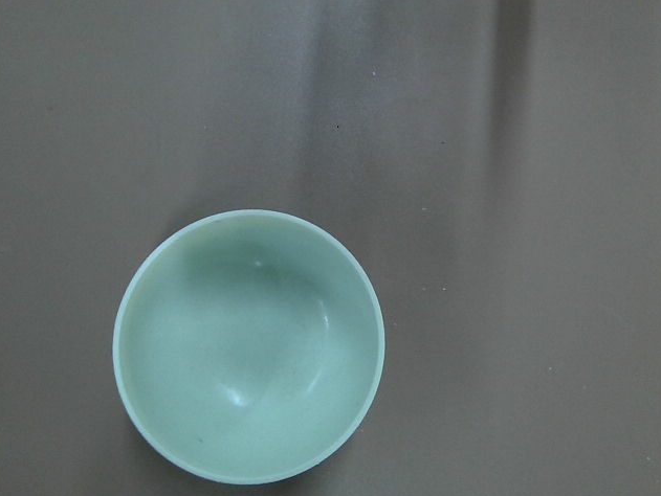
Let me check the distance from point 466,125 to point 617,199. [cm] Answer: 11.2 cm
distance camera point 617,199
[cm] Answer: 32.1 cm
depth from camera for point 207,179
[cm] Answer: 30.8 cm
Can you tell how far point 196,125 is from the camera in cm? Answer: 31.2 cm
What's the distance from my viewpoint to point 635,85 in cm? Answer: 33.2 cm
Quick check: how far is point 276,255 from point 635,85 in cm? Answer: 27.3 cm
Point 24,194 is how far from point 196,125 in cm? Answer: 11.4 cm
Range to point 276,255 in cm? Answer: 28.4 cm
